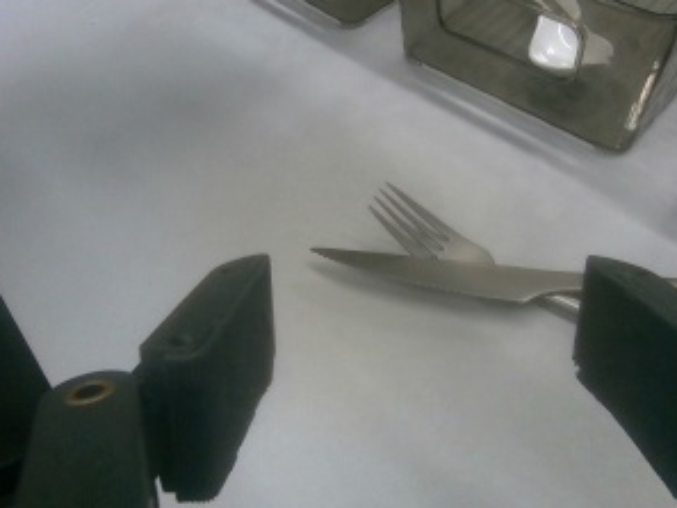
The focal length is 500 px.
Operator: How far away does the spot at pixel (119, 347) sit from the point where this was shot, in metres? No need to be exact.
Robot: 0.23 metres.
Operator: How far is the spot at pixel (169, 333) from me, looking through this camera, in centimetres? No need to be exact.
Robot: 7 centimetres.
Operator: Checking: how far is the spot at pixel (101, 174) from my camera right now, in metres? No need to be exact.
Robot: 0.30 metres.
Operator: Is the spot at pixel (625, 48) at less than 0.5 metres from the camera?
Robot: Yes.
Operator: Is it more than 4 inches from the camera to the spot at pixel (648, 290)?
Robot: No.
